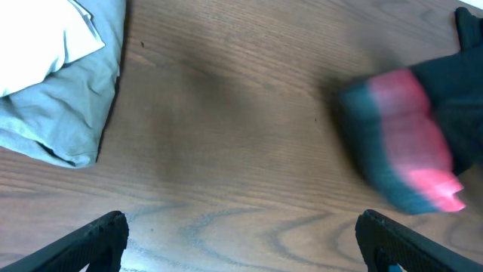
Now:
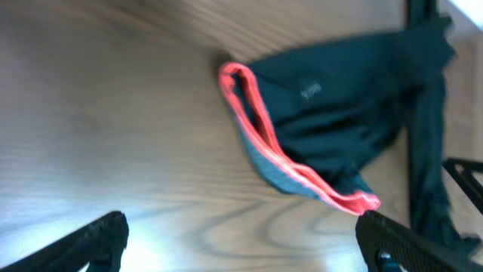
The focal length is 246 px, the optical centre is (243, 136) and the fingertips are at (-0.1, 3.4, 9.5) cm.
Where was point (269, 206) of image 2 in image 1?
[336, 217]
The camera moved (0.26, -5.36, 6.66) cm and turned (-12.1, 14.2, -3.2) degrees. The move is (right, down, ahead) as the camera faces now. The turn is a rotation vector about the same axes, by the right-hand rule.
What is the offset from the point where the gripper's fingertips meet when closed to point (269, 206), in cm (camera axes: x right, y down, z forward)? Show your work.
Match in image 1: (336, 217)
Lens distortion: small
With the camera's turn undone = (336, 217) rotated by (12.1, -14.2, 3.2) degrees = (266, 162)
Shift in y = 162 − 206 = -44 px
Pixels from centre = 162 − 136 = 26 px
Depth = (focal length × move down − pixels from centre × move ahead) ÷ shift = (246 × (-5.36) − 26 × 6.66) ÷ (-44) = (-1318.56 − 173.16) ÷ (-44) = -1491.72 ÷ (-44) = 33.9 cm
Right of the camera = (x − centre x) × depth ÷ focal length = (269 − 243) × 33.9 ÷ 246 = 3.6 cm
Down from the camera = (y − centre y) × depth ÷ focal length = (206 − 136) × 33.9 ÷ 246 = 9.6 cm
Offset = (right, down, depth) − fingertips = (3.6, 9.6, 33.9) − (-0.1, 3.4, 9.5) = (3.7, 6.2, 24.4) cm
Is that point where the fingertips would close? no
